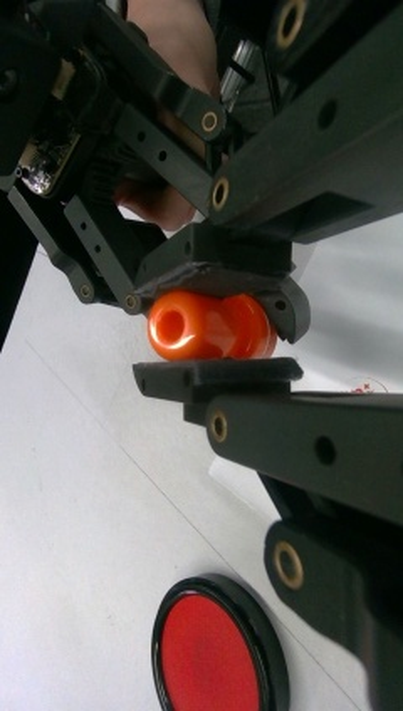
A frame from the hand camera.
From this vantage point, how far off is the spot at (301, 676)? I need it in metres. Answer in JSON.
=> {"answer_m": 0.142}
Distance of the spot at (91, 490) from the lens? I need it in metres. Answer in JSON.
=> {"answer_m": 0.258}
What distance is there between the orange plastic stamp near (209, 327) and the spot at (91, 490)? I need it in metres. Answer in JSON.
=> {"answer_m": 0.209}
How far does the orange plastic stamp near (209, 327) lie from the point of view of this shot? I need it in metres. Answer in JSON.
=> {"answer_m": 0.095}
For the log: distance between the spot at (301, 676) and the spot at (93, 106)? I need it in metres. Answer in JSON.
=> {"answer_m": 0.218}
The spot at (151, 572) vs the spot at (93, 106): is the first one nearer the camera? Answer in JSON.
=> {"answer": false}
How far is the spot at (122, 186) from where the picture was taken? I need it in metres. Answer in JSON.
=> {"answer_m": 0.159}
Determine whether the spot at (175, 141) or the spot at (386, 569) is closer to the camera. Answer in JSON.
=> {"answer": "spot at (386, 569)"}
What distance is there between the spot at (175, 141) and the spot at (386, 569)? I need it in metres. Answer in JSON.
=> {"answer_m": 0.119}
